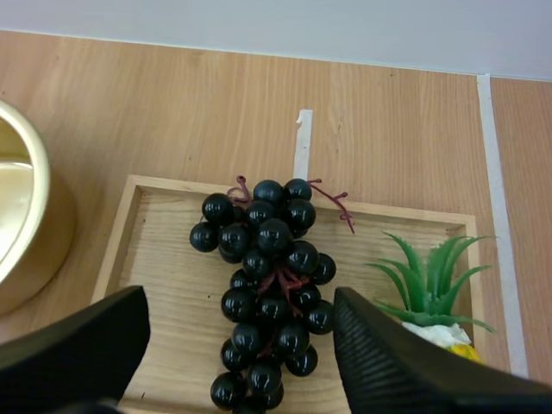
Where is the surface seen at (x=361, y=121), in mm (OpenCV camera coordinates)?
(74, -79, 296)

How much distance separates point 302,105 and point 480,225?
179 mm

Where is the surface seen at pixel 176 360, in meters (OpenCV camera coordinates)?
(-0.069, 0.101, 0.224)

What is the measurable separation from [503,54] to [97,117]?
1.186 ft

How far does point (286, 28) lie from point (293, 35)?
0.033 feet

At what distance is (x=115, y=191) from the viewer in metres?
0.27

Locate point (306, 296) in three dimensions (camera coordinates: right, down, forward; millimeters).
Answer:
(18, 54, 209)

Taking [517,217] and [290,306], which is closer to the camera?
[290,306]

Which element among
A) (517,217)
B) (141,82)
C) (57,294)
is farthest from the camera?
(141,82)

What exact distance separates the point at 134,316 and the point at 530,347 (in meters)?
0.27

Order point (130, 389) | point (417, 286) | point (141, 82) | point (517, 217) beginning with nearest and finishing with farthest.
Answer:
point (417, 286), point (130, 389), point (517, 217), point (141, 82)

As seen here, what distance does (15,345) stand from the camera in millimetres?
69

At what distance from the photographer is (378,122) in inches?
11.62

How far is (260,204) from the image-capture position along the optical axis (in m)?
0.21

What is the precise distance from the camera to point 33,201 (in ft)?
0.63

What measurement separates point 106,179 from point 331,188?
0.19 metres

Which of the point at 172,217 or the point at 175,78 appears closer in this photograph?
the point at 172,217

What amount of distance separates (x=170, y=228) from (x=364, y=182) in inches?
6.26

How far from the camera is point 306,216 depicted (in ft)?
0.70

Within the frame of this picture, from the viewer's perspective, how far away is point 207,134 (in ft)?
0.95

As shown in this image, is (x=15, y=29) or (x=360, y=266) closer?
(x=360, y=266)

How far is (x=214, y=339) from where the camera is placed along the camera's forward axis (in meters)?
0.23

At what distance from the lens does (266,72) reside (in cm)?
31.3
